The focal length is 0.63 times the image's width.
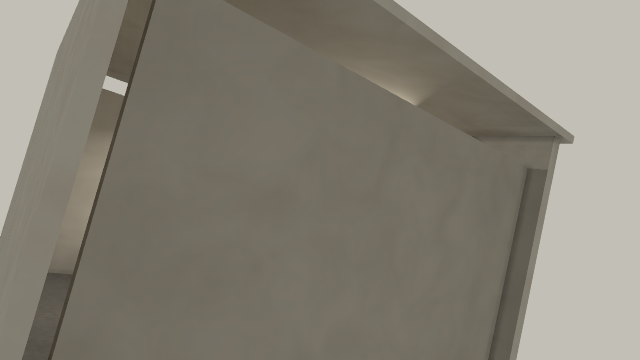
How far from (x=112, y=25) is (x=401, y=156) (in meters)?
1.547

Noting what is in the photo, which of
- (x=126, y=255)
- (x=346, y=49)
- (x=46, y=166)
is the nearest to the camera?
(x=46, y=166)

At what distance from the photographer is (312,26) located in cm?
222.4

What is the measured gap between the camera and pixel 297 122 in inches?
73.65

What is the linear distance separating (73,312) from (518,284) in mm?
2802

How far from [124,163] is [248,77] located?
60.0cm

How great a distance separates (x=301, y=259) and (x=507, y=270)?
1.894 meters

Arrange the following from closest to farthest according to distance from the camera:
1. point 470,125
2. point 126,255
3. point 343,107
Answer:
point 126,255, point 343,107, point 470,125

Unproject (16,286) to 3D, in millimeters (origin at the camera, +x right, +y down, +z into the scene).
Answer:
(-873, 306, 1175)

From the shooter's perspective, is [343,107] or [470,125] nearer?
[343,107]

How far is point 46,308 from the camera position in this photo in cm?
343.7

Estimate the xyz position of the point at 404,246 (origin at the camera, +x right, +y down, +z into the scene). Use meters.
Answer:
(0.491, 0.386, 2.372)

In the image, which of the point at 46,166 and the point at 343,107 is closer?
the point at 46,166

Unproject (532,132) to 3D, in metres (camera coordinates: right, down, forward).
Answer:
(1.604, -0.358, 3.083)

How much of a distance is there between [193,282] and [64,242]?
144.81 inches

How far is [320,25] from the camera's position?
7.182 feet

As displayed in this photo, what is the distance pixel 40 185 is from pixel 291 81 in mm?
1038

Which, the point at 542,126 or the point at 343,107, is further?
the point at 542,126

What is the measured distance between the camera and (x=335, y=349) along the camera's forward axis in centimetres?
212.0

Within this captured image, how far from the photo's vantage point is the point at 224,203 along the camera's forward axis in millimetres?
1692

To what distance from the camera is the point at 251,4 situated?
214.4 centimetres

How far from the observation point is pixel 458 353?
2786 millimetres

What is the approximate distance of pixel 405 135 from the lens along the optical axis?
230.2 cm
